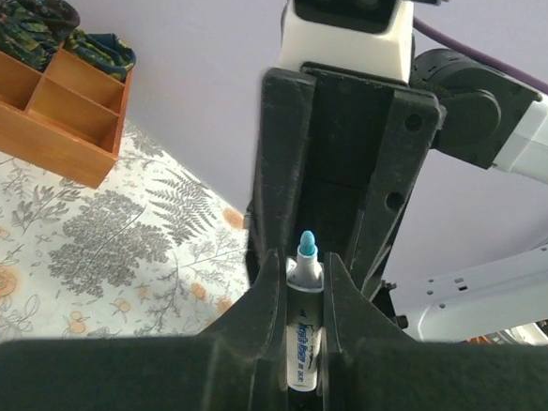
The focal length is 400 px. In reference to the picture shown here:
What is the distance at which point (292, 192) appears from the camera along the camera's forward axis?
0.558 ft

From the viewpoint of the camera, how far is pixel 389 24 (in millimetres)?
162

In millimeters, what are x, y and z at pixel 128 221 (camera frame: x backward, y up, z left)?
(-461, -18, 159)

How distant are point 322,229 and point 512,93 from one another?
0.153 m

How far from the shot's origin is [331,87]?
0.561ft

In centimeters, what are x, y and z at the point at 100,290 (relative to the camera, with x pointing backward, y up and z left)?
(-37.6, -7.6, 15.4)

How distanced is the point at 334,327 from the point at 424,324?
309 millimetres

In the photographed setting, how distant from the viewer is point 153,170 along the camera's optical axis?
0.564 metres

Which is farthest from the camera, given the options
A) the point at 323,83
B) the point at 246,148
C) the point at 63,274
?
the point at 246,148

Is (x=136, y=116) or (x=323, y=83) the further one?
(x=136, y=116)

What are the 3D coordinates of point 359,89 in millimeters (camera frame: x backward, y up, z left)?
(-168, 49, -37)

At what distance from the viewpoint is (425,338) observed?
353 millimetres

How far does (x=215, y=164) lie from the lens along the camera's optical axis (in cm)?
69.2

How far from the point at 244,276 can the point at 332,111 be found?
385mm

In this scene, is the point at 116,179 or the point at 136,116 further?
the point at 136,116

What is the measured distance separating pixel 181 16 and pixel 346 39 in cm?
52.1

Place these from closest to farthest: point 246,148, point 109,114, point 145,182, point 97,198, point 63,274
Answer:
point 63,274 < point 97,198 < point 109,114 < point 145,182 < point 246,148

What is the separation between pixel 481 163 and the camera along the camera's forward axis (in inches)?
10.15

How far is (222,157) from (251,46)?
18.1 centimetres

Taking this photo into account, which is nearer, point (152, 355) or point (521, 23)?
point (152, 355)

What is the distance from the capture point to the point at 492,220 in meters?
0.652

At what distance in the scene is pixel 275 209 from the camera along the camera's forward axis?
0.561 feet

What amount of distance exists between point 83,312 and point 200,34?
0.444 meters
